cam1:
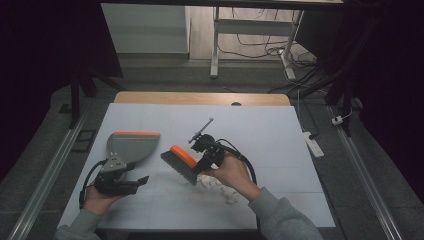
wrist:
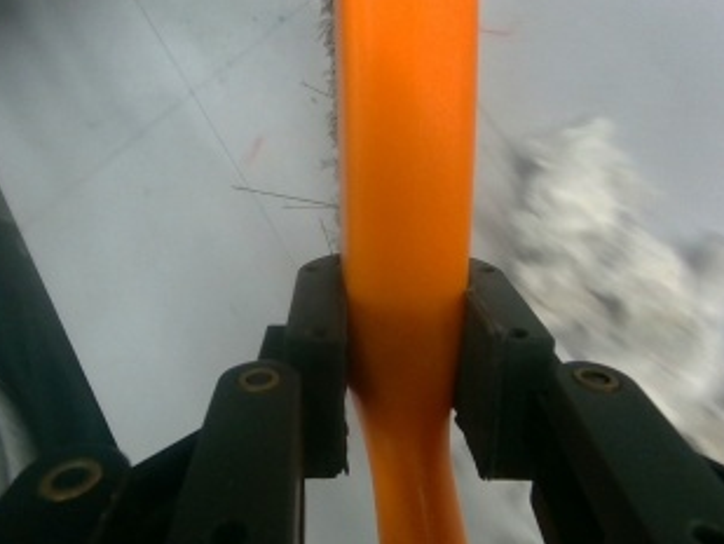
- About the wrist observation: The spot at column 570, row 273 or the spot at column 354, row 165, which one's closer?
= spot at column 354, row 165
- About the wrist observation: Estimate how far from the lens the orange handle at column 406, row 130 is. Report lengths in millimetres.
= 82
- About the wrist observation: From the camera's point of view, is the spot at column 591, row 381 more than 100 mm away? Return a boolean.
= False
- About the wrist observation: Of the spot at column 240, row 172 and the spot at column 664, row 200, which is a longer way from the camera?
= spot at column 240, row 172
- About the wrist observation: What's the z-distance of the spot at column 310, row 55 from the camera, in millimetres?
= 205
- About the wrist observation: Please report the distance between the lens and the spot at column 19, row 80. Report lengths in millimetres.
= 238
